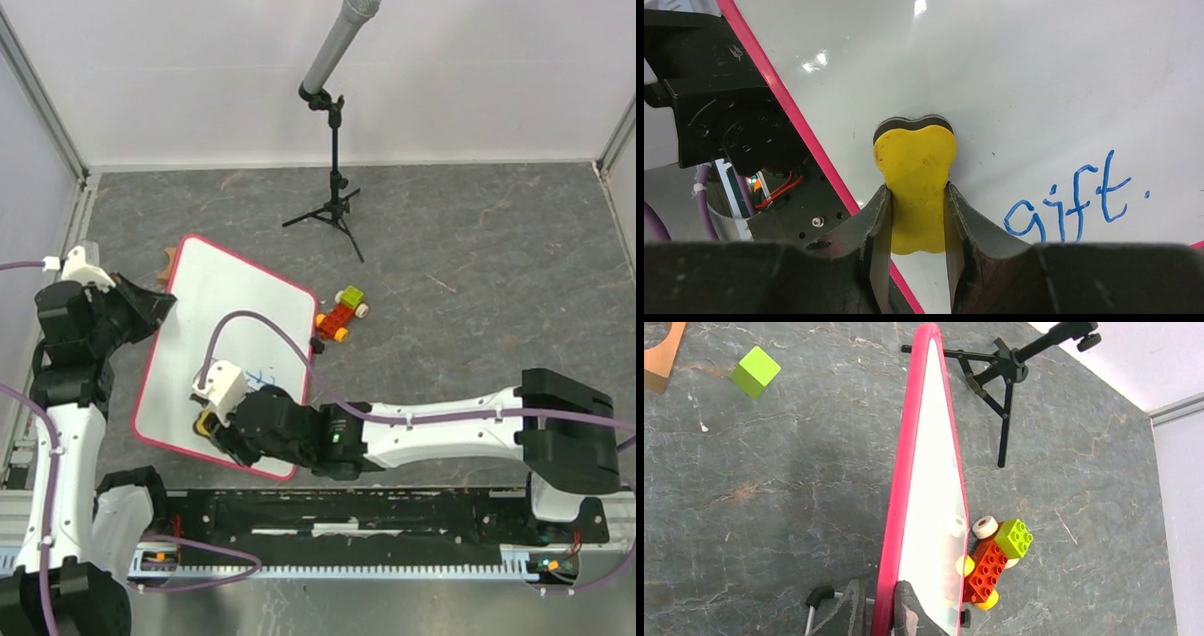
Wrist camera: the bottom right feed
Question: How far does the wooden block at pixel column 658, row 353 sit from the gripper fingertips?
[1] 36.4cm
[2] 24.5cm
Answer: 2

